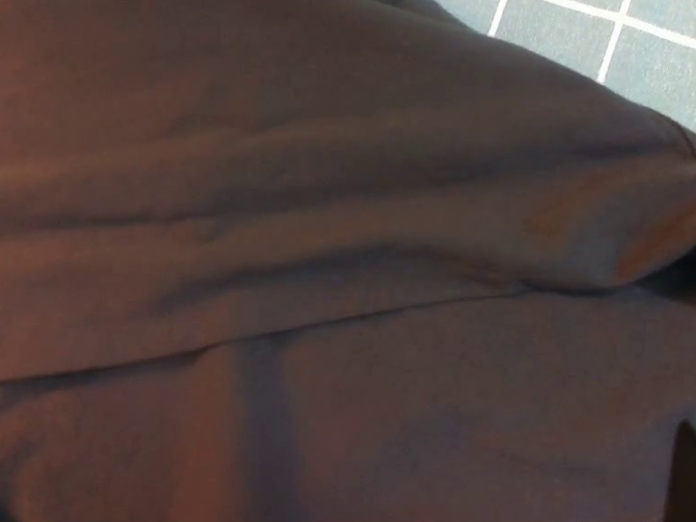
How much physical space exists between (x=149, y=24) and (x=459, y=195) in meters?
0.146

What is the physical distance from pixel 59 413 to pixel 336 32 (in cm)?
18.7

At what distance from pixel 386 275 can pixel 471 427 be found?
0.068 m

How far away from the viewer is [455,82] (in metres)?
0.334

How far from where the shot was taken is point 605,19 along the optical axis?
332mm

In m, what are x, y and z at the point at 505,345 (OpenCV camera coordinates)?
(0.061, 0.033, 0.316)

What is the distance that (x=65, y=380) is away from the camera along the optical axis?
13.14 inches

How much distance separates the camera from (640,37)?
32.9cm

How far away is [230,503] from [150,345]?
69mm

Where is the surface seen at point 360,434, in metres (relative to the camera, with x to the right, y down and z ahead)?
(0.005, 0.067, 0.316)

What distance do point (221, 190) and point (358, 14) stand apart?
0.092 meters

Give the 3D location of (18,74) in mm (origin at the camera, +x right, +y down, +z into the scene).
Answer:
(-134, -76, 354)

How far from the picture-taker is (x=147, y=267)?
1.106 ft

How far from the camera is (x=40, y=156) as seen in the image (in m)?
0.349

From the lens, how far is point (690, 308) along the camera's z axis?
1.011ft

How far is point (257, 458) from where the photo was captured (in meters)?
0.316

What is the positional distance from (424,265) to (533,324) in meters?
0.049

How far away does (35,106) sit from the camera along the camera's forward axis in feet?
1.154
